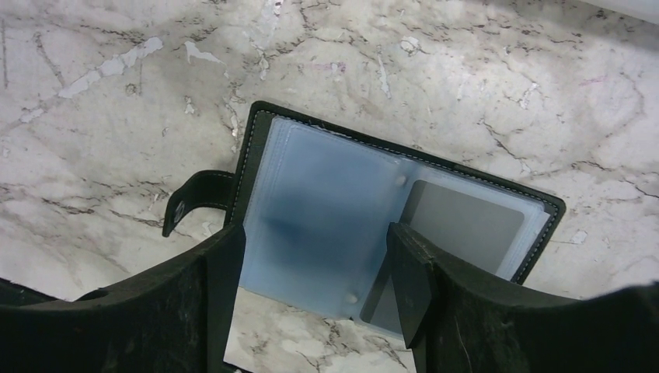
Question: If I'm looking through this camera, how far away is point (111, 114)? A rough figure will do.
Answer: 0.17 m.

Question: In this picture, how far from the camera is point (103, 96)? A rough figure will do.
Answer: Depth: 0.17 m.

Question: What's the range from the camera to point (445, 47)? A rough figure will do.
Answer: Roughly 0.15 m.

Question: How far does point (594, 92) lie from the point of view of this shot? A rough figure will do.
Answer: Looks like 0.15 m.

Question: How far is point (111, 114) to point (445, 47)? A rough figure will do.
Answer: Close to 0.17 m.

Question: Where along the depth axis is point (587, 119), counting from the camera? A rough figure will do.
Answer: Its depth is about 0.15 m.

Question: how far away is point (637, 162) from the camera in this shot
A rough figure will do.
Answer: The camera is 0.16 m from point (637, 162).

